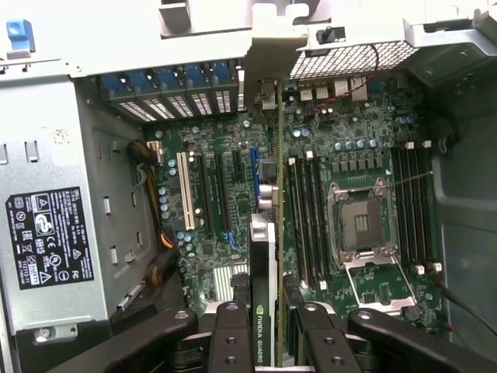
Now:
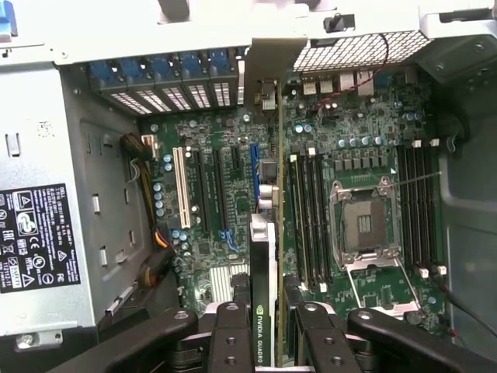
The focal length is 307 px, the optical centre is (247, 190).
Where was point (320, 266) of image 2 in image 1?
[319, 265]
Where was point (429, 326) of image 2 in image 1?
[427, 322]
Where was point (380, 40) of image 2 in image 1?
[370, 49]
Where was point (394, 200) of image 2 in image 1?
[389, 200]
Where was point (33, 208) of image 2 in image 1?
[50, 210]
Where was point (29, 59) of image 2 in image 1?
[46, 73]
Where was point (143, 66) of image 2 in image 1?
[149, 77]
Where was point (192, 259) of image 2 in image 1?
[196, 259]
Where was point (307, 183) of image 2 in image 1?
[306, 184]
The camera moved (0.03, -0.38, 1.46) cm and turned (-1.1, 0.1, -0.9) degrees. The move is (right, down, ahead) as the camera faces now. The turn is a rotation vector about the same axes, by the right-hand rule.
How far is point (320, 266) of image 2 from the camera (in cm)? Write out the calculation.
Same point in image 1: (319, 265)
Lens distortion: small
Corrected for the turn = (319, 265) rotated by (1.1, -0.1, 0.9) degrees = (317, 260)
Shift in y = 260 - 266 = -6 px, too small to triangulate
Depth ≈ 34.5 cm
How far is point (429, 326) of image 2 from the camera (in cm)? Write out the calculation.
Same point in image 1: (427, 322)
Lens distortion: small
Corrected for the turn = (427, 322) rotated by (1.1, -0.1, 0.9) degrees = (423, 318)
Shift in y = 318 - 326 = -8 px, too small to triangulate
Depth ≈ 35.8 cm
